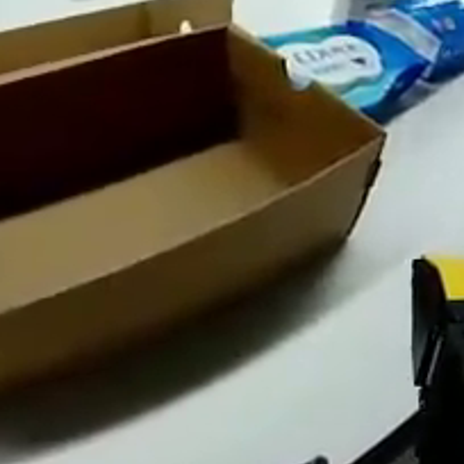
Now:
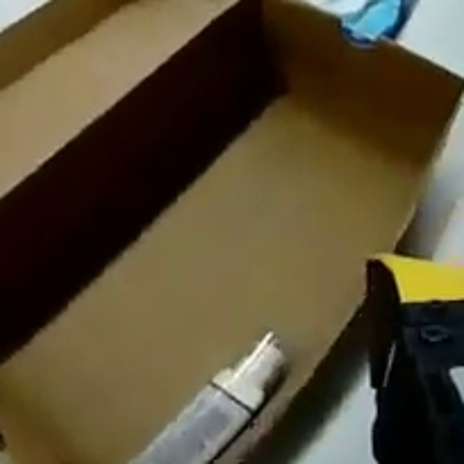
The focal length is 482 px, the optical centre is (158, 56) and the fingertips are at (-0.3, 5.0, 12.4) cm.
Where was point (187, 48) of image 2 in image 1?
[141, 52]
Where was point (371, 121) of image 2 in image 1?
[294, 161]
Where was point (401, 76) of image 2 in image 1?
[328, 122]
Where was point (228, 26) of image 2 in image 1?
[189, 50]
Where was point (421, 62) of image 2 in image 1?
[345, 109]
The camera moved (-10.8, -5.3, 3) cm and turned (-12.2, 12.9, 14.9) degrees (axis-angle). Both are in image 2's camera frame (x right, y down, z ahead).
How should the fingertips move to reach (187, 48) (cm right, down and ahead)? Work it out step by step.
Same point in image 1: (141, 52)
Lens distortion: small
Without the rotation = (141, 52) rotated by (12.2, -12.9, -14.9) degrees = (14, -34)
Parallax in x = 14 - 187 = -173 px
Pixels from centre = 14 - 158 = -144 px
Depth = (focal length · move right - pixels from centre · move ahead) / parallax = (482 · (-10.8) - (-144) · 3) / (-173) = (-5205.6 - (-432)) / (-173) = -4773.6 / (-173) = 27.6 cm
Right of the camera = (x - centre x) · depth / focal length = (187 - 158) · 27.6 / 482 = 1.7 cm
Down from the camera = (y - centre y) · depth / focal length = (48 - 56) · 27.6 / 482 = -0.5 cm
Offset = (right, down, depth) - fingertips = (1.7, -0.5, 27.6) - (-0.3, 5.0, 12.4) = (2.0, -5.5, 15.2) cm
If I closed now, would that point be between the fingertips? no
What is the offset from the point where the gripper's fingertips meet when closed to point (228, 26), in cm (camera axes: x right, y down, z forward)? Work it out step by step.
Same point in image 1: (189, 50)
Lens distortion: small
Without the rotation = (189, 50) rotated by (12.2, -12.9, -14.9) degrees = (63, -48)
Parallax in x = 63 - 228 = -165 px
Pixels from centre = 63 - 158 = -95 px
Depth = (focal length · move right - pixels from centre · move ahead) / parallax = (482 · (-10.8) - (-95) · 3) / (-165) = (-5205.6 - (-285)) / (-165) = -4920.6 / (-165) = 29.8 cm
Right of the camera = (x - centre x) · depth / focal length = (228 - 158) · 29.8 / 482 = 4.3 cm
Down from the camera = (y - centre y) · depth / focal length = (26 - 56) · 29.8 / 482 = -1.9 cm
Offset = (right, down, depth) - fingertips = (4.3, -1.9, 29.8) - (-0.3, 5.0, 12.4) = (4.6, -6.9, 17.4) cm
If I closed now, would that point be between the fingertips? no
